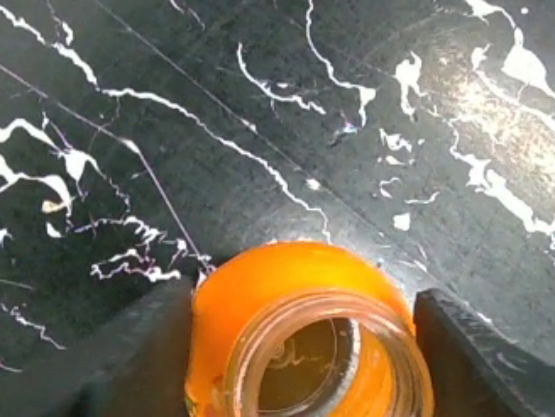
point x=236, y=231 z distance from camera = 9 in.
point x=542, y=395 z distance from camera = 3 in.
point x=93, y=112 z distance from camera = 9 in.
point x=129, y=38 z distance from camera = 9 in.
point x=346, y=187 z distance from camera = 10 in.
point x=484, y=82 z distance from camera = 10 in.
